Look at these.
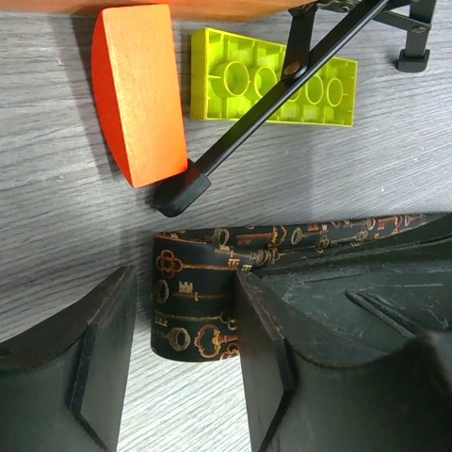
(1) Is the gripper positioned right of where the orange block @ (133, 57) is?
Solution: yes
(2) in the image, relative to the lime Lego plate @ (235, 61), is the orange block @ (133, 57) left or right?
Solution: left
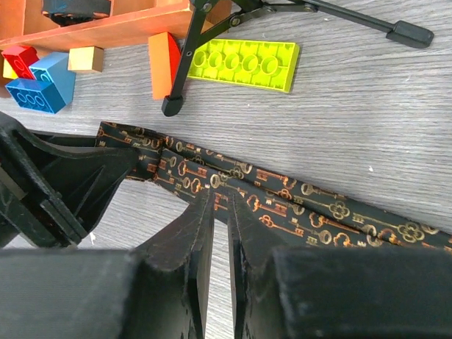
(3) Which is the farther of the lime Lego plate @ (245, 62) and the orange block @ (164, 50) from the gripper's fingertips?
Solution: orange block
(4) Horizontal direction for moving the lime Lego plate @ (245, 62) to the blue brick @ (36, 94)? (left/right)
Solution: left
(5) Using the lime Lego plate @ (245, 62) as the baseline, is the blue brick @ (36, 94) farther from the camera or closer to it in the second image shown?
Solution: farther
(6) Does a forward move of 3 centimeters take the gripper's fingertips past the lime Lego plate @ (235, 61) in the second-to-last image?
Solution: no
